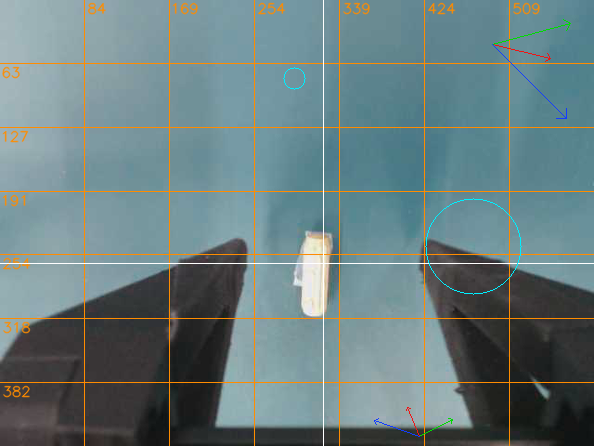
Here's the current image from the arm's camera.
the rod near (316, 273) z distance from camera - 153 mm
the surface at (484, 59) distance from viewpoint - 148 mm
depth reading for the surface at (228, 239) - 157 mm
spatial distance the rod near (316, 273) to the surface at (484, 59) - 67 mm
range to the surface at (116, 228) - 156 mm
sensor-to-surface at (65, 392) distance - 70 mm
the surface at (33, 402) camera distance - 68 mm
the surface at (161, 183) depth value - 154 mm
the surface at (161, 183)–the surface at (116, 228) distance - 17 mm
